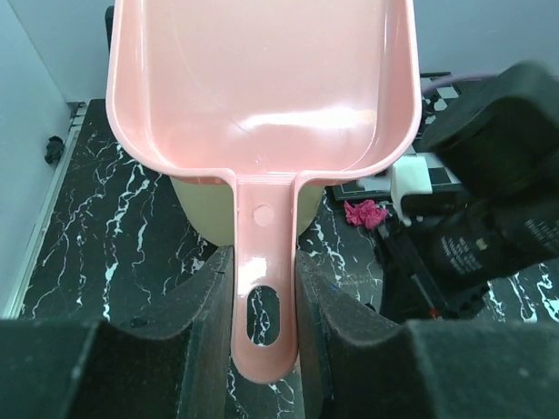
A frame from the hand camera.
> Is it point (383, 200) or point (199, 399) that's closer to the camera?
point (199, 399)
> Is it point (450, 165) or point (41, 114) that's closer to the camera?
point (450, 165)
> Is it point (424, 73) or point (77, 209) that's closer to the camera?
point (77, 209)
> What depth would a depth sensor at the camera report for point (94, 86)? A rough figure will do.
0.70 metres
